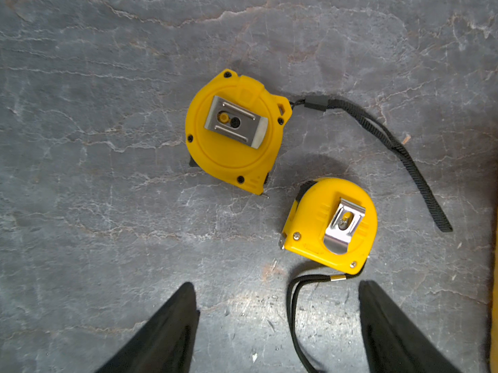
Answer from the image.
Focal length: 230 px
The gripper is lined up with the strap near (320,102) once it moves 1.3 inches right and 2.1 inches up.
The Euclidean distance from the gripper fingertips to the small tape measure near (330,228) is 2.5 inches.
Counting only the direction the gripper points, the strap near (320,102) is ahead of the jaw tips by 4.0 inches.
